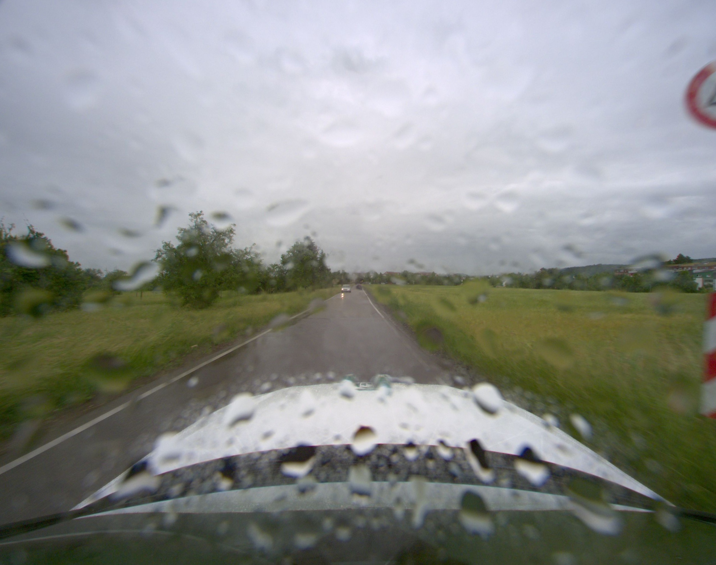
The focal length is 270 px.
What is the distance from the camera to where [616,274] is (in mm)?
2410

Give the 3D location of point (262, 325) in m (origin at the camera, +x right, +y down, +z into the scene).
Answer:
(-3.87, 1.69, 10.27)

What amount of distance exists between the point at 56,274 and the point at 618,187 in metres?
22.6

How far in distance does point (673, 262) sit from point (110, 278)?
65869mm

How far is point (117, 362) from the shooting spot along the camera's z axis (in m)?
4.71

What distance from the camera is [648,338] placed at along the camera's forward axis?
2320 millimetres

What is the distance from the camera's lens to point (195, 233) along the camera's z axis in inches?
569

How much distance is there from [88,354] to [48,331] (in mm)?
3065

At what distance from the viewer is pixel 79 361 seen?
414 centimetres

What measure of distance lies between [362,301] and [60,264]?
19.0 meters

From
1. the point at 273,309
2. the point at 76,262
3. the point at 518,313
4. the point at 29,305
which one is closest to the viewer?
the point at 518,313

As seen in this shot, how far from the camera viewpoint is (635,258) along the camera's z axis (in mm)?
2397

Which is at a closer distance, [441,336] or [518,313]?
[441,336]

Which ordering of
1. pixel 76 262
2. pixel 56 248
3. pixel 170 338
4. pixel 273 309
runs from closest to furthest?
1. pixel 170 338
2. pixel 273 309
3. pixel 56 248
4. pixel 76 262

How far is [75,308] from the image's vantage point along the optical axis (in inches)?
613

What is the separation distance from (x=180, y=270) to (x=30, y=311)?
7.72 metres

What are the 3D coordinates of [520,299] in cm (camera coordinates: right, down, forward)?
(1175, 135, 1996)

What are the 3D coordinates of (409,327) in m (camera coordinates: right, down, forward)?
(1.64, 1.64, 9.53)

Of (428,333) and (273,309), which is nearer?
(428,333)

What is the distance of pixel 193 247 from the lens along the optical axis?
14647 millimetres

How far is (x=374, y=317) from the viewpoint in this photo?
12.5m

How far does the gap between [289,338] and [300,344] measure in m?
0.93

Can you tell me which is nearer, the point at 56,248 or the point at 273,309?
the point at 273,309
